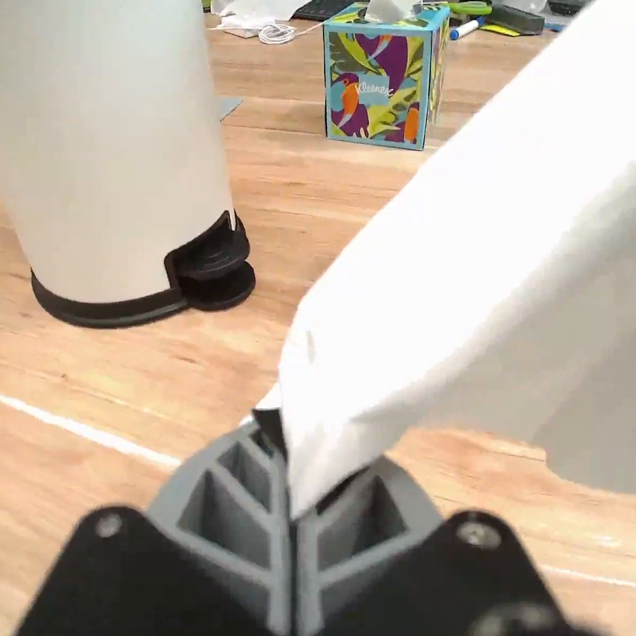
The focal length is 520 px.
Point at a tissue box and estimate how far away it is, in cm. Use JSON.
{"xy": [385, 70], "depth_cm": 51.9}
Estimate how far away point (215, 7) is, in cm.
118.9
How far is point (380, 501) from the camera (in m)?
0.091
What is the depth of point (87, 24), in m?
0.254
